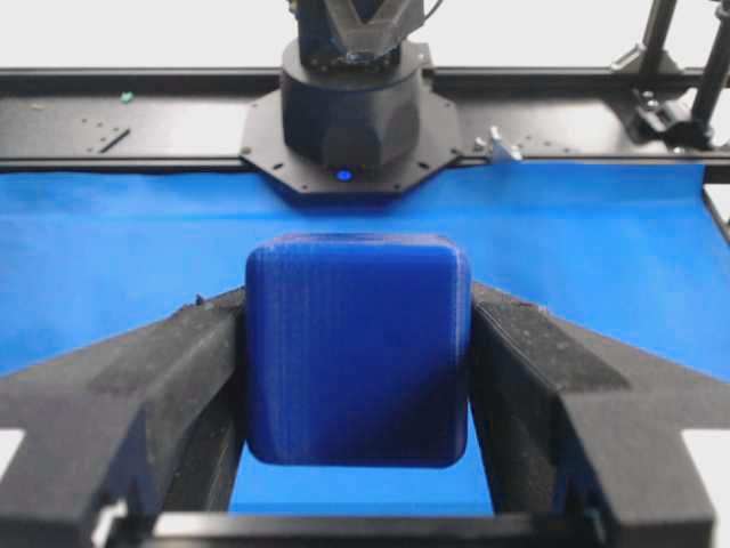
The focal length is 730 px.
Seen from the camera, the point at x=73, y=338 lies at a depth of 512 mm.
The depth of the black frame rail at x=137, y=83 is 769 mm.
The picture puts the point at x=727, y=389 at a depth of 92 mm.
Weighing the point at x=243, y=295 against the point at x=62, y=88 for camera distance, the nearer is the point at x=243, y=295.
